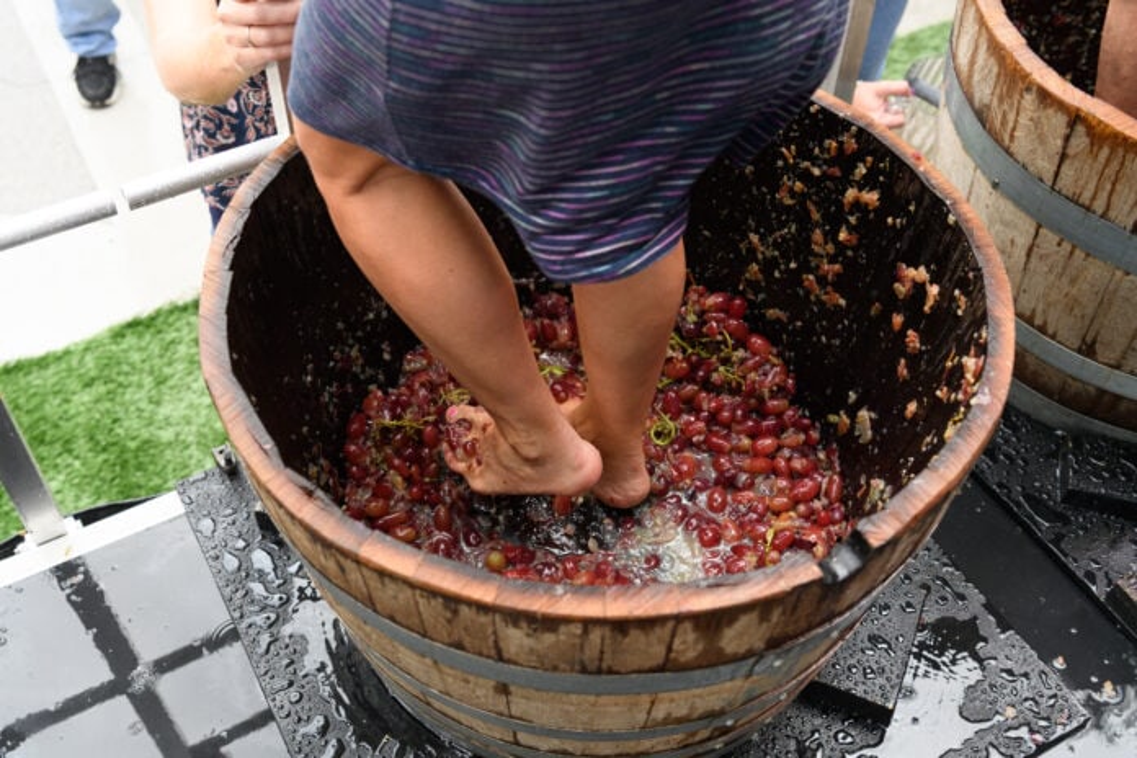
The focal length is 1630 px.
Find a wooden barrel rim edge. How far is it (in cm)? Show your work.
Location: (618, 595)
Edges: (252, 464), (997, 419)
Size in the image = sqrt((997 - 252)^2 + (464 - 419)^2) = 746 px
Real size ≈ 67.0 cm
Depth = focal length * real size / size in the image = 1630 * 67.0 / 746 = 146.4 cm
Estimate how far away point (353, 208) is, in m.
1.52
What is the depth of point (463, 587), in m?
1.40
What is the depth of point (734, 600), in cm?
138.8
